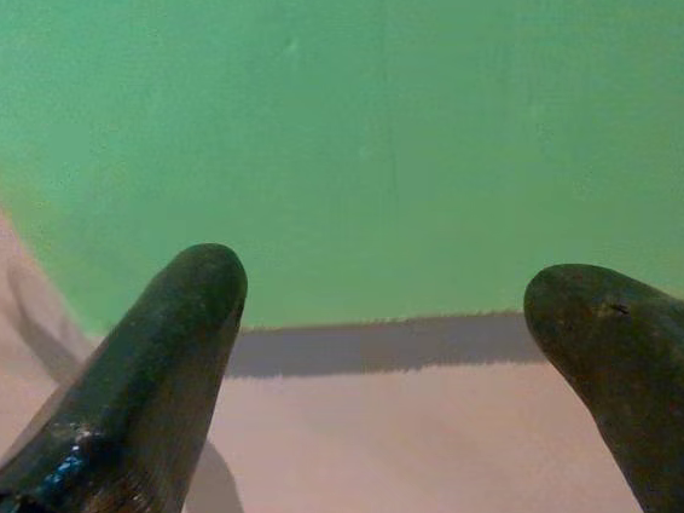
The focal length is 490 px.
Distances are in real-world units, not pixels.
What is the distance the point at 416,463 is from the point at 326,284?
168 millimetres

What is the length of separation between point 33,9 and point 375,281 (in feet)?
0.494

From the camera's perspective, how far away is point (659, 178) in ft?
0.567

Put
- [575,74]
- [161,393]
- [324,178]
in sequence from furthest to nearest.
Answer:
1. [324,178]
2. [575,74]
3. [161,393]

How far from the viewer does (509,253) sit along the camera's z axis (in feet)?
0.643

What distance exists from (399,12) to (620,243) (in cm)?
12.4

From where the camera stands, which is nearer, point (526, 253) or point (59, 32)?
point (59, 32)

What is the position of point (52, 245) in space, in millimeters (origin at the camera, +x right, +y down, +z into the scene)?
(-121, -5, 209)

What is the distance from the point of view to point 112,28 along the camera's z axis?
6.16 inches

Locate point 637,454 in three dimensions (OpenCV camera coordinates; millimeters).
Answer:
(44, 29, 71)

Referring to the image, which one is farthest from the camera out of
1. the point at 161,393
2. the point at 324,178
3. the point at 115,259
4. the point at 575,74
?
the point at 115,259

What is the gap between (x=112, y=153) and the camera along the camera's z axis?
0.597 feet

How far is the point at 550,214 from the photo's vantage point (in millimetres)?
184

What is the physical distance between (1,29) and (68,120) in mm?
31

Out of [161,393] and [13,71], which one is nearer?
[161,393]

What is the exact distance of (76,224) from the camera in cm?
20.2

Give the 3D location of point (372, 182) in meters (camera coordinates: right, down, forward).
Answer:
(0.011, -0.027, 0.181)

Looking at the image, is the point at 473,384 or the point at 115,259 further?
the point at 473,384

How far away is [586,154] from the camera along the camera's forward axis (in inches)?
6.65

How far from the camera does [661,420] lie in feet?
0.212

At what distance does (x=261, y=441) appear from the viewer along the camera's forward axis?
307 mm

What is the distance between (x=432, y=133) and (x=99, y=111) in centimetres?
11.6
